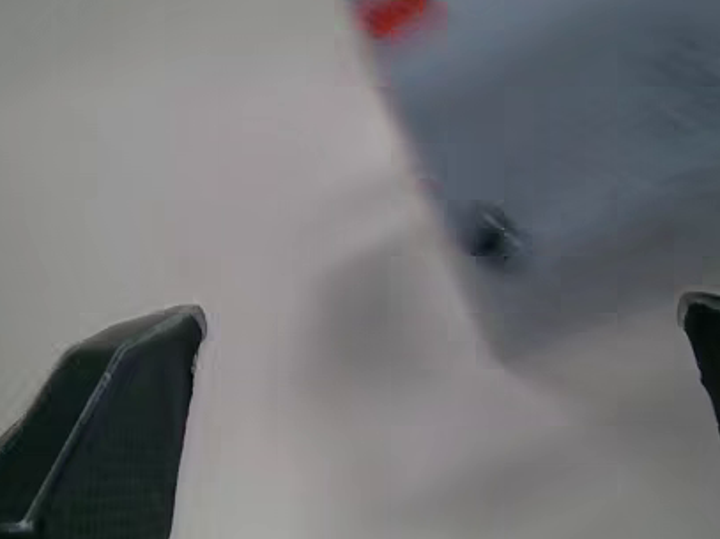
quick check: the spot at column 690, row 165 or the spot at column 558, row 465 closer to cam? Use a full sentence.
Weighing the spot at column 690, row 165 against the spot at column 558, row 465 for camera distance, the nearer is the spot at column 690, row 165.
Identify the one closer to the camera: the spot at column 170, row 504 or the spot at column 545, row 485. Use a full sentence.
In the depth comparison of the spot at column 170, row 504 and the spot at column 545, row 485, the closer one is the spot at column 170, row 504.
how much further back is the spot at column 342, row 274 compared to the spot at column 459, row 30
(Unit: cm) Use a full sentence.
The depth offset of the spot at column 342, row 274 relative to the spot at column 459, row 30 is 3.9 cm.
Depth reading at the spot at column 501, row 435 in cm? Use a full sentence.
Seen from the camera, the spot at column 501, row 435 lies at a depth of 12.7 cm.
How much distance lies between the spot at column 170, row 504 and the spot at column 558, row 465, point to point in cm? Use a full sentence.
Measured point to point, the spot at column 170, row 504 and the spot at column 558, row 465 are 6.8 cm apart.
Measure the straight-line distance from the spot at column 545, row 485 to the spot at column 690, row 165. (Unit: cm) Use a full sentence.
From the spot at column 545, row 485 to the spot at column 690, row 165 it is 6.2 cm.
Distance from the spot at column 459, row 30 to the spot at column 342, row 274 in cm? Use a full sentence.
The spot at column 342, row 274 and the spot at column 459, row 30 sit about 5.7 cm from each other.
